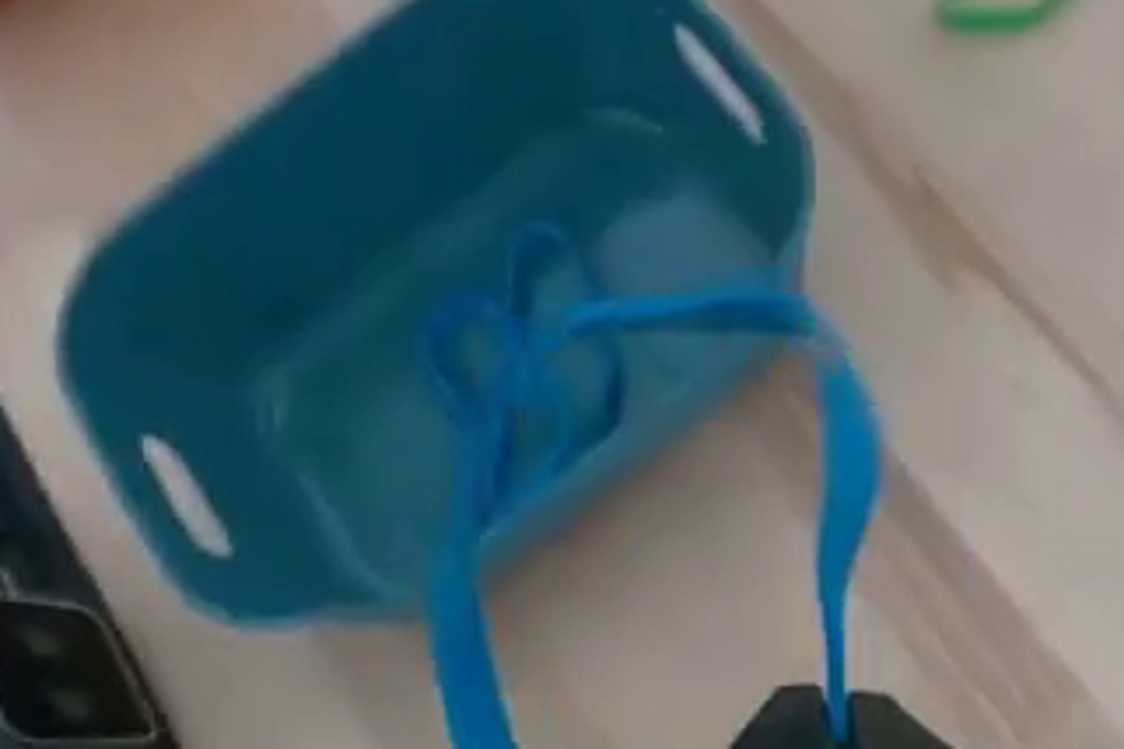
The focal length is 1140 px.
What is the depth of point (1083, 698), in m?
0.245
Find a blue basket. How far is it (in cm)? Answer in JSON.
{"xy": [547, 96], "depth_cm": 27.6}
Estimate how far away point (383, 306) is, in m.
0.292
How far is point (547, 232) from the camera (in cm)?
28.9
